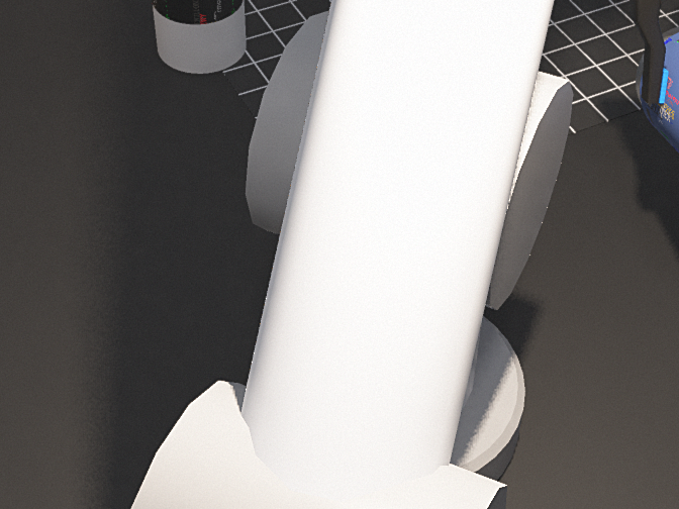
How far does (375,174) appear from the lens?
42.0 cm

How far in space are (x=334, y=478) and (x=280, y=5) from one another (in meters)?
0.563

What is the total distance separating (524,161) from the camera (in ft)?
1.608

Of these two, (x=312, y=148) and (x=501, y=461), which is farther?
(x=501, y=461)

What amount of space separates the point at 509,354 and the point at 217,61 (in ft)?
1.042

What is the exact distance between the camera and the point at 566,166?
0.816 m

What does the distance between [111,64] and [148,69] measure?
0.082 ft

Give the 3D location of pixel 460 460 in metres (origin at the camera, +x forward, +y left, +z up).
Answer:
(0.623, -0.058, -0.098)

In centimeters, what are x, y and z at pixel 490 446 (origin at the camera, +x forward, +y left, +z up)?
(62.8, -7.3, -9.3)

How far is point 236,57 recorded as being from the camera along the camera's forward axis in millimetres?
879

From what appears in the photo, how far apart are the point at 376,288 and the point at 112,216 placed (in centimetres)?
39.2

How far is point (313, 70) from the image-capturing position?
516mm

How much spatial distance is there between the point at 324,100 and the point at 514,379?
26.6 centimetres

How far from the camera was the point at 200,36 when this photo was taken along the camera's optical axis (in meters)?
0.850

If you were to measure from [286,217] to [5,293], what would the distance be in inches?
13.44

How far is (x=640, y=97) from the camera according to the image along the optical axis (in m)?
0.689

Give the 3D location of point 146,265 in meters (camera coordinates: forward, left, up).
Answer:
(0.755, 0.111, -0.006)

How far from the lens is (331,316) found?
0.422 m

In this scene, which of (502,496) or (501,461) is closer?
(502,496)

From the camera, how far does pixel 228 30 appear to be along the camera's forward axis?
0.857 m
